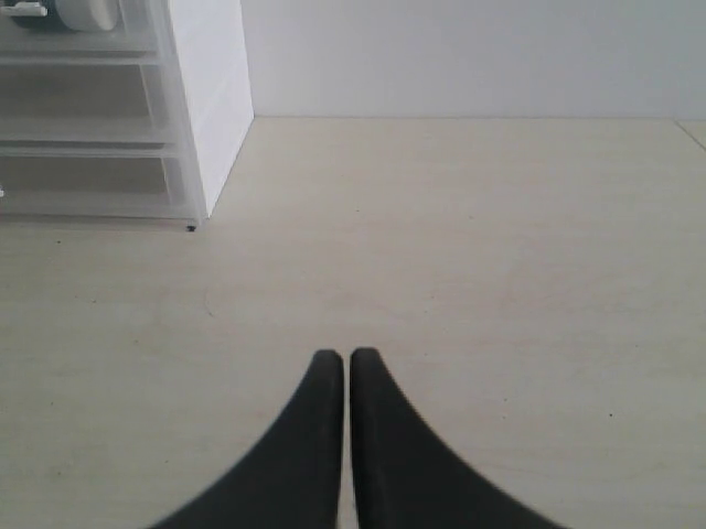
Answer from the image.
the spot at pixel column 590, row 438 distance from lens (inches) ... 11.9
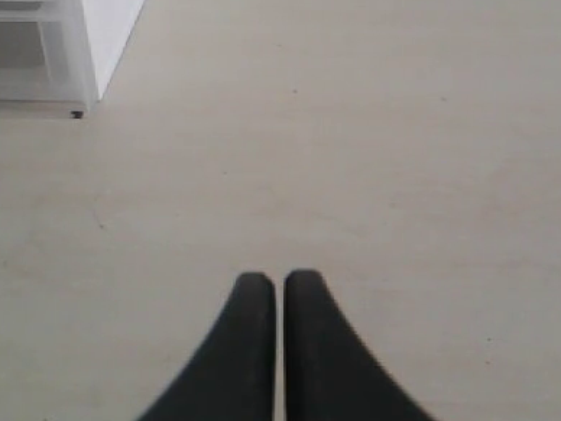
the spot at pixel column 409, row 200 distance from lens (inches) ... 15.8
